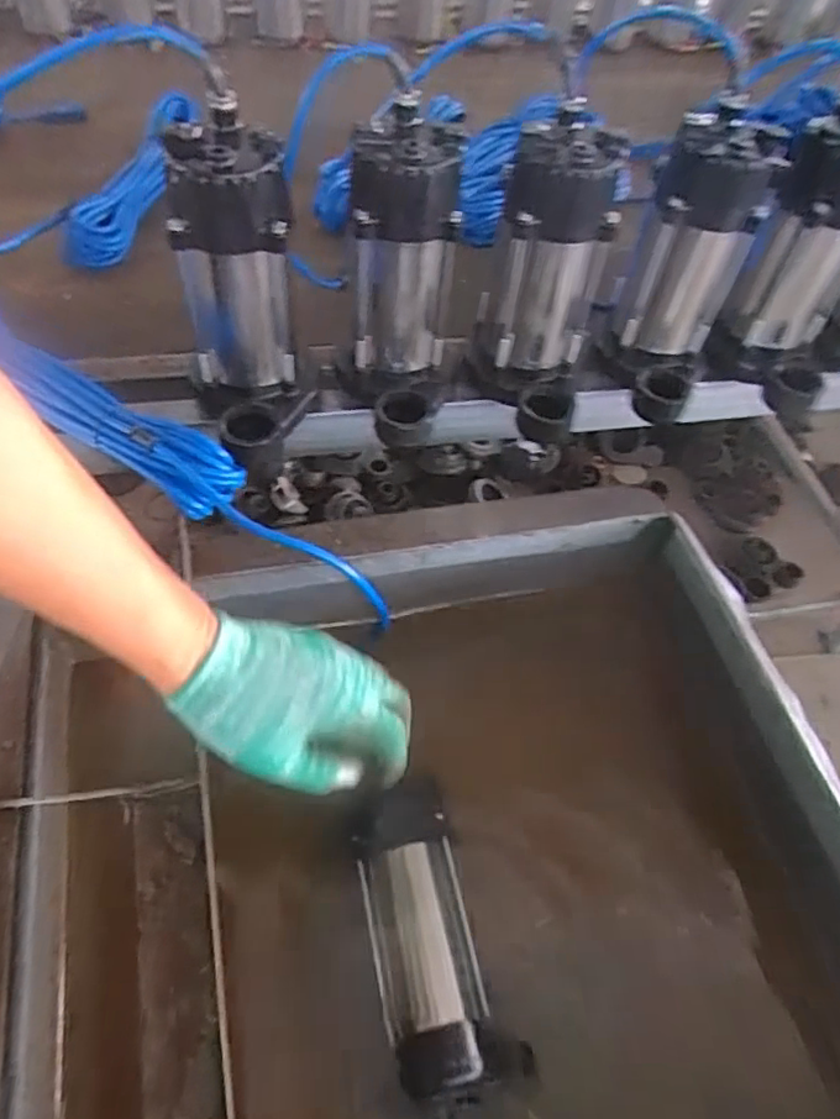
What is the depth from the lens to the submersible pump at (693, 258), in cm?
67.4
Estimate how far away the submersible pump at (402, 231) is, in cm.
62.4
